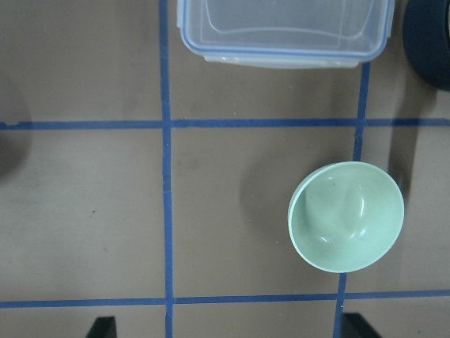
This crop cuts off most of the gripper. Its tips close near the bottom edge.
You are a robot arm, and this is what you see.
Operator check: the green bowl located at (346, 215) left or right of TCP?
Right
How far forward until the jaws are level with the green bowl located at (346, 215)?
314 millimetres
